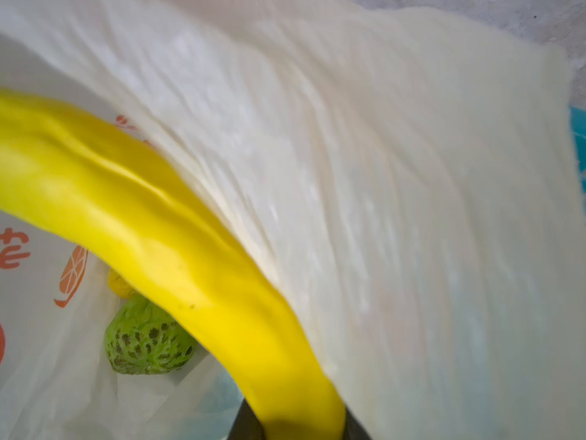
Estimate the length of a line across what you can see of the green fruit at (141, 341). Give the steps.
Real span ~ 6.4 cm
Opposite edges: (114, 318), (173, 370)
Span in pixels = sqrt((173 - 114)**2 + (370 - 318)**2) = 79 px
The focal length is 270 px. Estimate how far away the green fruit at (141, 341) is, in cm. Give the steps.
Depth = focal length * real span / span in pixels = 270 * 6.4 / 79 = 21.9 cm
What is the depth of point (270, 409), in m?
0.074
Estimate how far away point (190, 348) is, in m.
0.234
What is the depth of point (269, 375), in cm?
7.4
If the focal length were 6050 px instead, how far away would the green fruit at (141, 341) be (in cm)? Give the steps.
Depth = focal length * real span / span in pixels = 6050 * 6.4 / 79 = 490.1 cm
